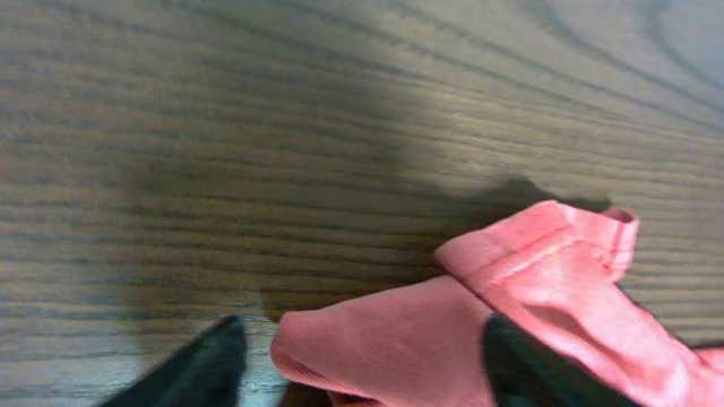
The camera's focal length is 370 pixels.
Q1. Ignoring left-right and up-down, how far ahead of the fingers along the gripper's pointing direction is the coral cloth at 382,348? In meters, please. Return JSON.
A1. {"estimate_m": 0.006}

